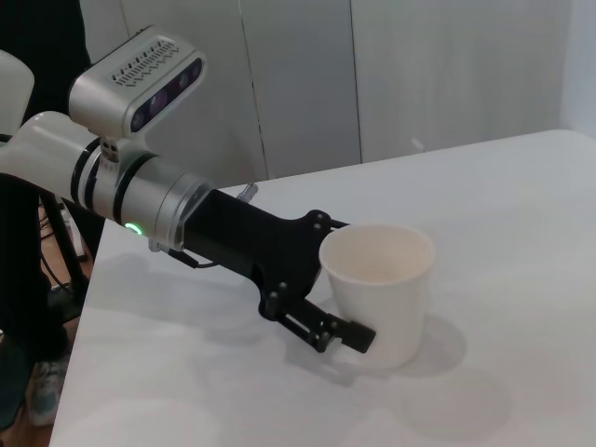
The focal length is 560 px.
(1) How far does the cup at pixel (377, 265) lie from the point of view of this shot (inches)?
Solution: 15.5
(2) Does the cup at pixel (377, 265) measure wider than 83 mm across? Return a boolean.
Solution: false
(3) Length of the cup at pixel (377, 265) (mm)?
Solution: 101
